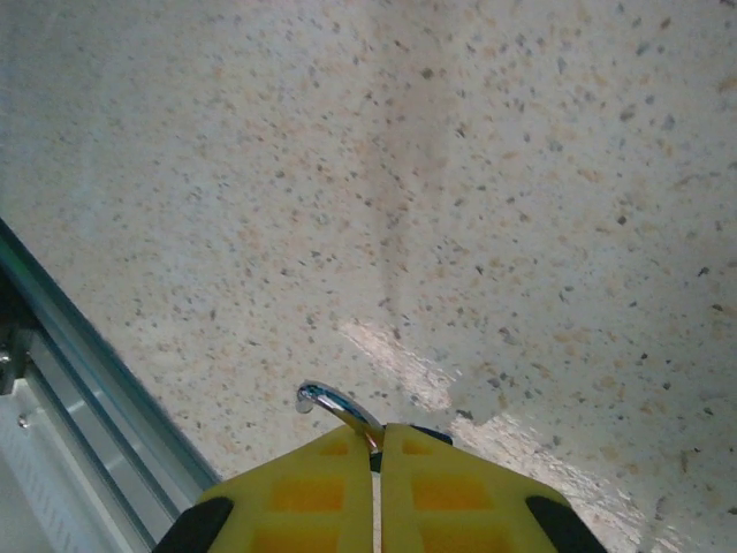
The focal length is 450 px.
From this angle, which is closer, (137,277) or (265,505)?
(265,505)

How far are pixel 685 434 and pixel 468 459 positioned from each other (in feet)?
0.234

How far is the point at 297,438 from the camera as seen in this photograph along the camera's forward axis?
0.589ft

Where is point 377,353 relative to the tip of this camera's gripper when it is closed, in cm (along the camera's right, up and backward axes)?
(0.1, 0.9, -6.6)

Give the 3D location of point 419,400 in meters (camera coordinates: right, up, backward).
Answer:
(0.016, -0.040, -0.150)

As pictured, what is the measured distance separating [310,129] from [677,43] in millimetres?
119

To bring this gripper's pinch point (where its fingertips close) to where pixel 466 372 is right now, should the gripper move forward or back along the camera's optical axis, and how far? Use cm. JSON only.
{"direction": "forward", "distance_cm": 4.8}

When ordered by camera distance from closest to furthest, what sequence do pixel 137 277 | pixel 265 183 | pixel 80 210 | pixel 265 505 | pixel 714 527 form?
pixel 265 505
pixel 714 527
pixel 265 183
pixel 137 277
pixel 80 210

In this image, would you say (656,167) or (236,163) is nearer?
(656,167)

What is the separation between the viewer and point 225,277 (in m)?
0.203

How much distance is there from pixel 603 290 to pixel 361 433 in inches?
3.05

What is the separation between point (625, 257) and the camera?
117 mm

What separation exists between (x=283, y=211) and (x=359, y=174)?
39mm

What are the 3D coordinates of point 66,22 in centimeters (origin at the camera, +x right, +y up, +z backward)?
(-19.7, 16.7, -28.9)

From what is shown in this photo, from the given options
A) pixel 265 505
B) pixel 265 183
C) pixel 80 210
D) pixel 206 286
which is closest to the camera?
pixel 265 505

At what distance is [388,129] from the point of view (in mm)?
156

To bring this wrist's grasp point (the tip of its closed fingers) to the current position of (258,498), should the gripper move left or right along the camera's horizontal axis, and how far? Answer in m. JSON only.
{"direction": "left", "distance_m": 0.017}

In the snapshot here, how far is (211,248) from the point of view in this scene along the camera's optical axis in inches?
8.22

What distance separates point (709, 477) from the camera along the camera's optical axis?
0.352 ft

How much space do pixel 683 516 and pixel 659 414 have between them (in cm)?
2.5

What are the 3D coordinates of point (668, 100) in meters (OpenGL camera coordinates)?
(0.075, 0.045, -0.112)

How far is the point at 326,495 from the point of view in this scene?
7.3 cm

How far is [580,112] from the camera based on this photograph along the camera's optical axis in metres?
0.122

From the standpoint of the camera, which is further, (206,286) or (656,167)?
(206,286)

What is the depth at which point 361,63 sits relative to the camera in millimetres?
162

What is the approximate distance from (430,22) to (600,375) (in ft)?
0.397

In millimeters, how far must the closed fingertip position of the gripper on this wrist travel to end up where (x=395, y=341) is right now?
64
